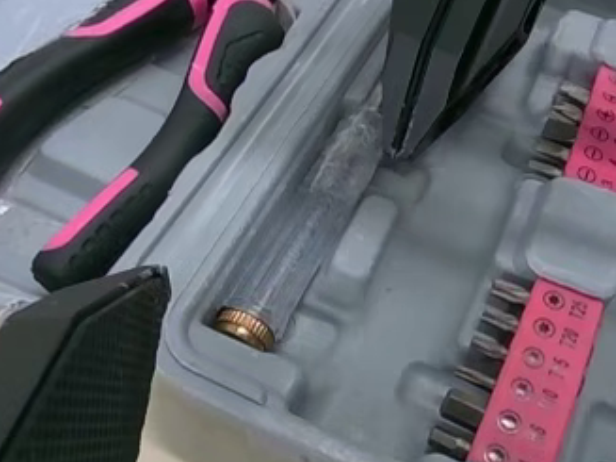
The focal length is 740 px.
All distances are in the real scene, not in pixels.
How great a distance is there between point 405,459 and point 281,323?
0.039 m

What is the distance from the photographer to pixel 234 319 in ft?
0.530

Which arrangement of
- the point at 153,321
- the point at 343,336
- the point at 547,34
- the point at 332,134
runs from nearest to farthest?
1. the point at 153,321
2. the point at 343,336
3. the point at 332,134
4. the point at 547,34

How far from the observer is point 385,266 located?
0.176 meters

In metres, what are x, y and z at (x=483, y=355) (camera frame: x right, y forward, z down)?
(0.039, 0.163, 0.028)

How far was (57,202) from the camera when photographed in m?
0.188

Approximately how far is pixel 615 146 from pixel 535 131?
2.2 cm

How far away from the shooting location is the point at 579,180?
7.25 inches

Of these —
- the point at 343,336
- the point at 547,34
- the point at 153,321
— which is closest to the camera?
the point at 153,321

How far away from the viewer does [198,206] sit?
17.2 cm

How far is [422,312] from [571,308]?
0.033 metres

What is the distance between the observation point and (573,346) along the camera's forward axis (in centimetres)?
15.7

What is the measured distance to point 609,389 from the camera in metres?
0.164

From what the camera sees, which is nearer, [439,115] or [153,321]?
[153,321]

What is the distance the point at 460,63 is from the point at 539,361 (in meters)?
0.074

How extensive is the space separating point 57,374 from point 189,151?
0.122 metres

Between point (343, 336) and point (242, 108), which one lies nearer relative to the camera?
point (343, 336)

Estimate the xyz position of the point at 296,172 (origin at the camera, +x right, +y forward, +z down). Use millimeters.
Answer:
(-3, 181, -14)

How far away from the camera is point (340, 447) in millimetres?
142

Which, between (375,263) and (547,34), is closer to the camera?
(375,263)

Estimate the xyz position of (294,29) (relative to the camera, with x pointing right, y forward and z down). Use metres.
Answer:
(-0.004, 0.214, -0.058)

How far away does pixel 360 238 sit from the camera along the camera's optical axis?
0.176 meters

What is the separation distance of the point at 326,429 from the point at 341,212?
51 mm
